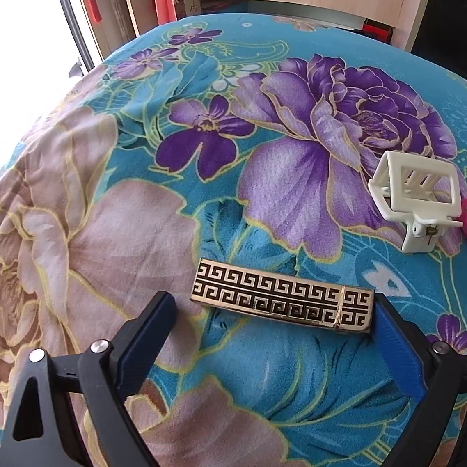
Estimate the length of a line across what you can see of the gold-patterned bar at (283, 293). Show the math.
Real span ≈ 2.0 cm
Opposite edges: (279, 320), (287, 275)
Apparent span = √((287 - 279)² + (320 - 275)²) = 46 px
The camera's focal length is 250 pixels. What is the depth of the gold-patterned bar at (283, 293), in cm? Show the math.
Distance from the camera = focal length × real span / apparent span = 250 × 2.0 / 46 = 10.9 cm
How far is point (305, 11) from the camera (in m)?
1.090
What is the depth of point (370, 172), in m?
0.150
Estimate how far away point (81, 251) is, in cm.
11.8
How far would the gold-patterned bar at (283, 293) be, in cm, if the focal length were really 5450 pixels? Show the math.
Distance from the camera = focal length × real span / apparent span = 5450 × 2.0 / 46 = 237.0 cm
